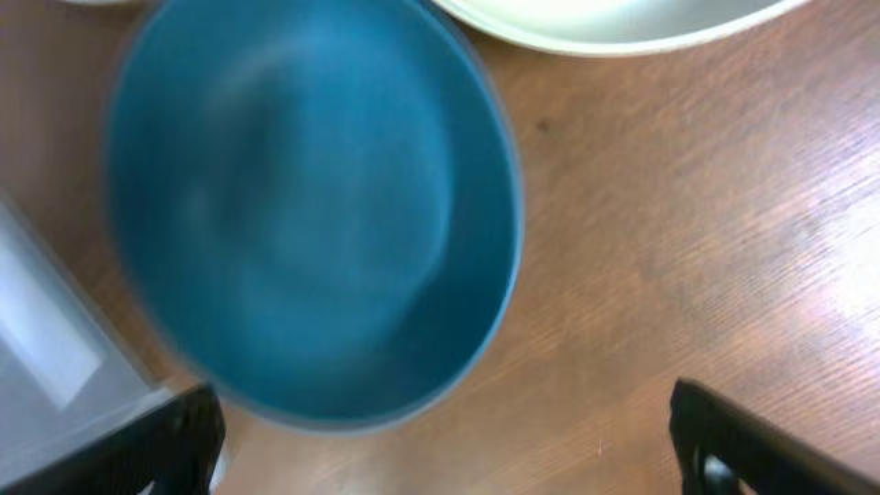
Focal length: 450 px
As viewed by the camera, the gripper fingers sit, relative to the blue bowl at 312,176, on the right.
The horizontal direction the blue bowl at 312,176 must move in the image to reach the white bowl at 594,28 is right.
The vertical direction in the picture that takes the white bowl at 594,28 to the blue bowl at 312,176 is down.
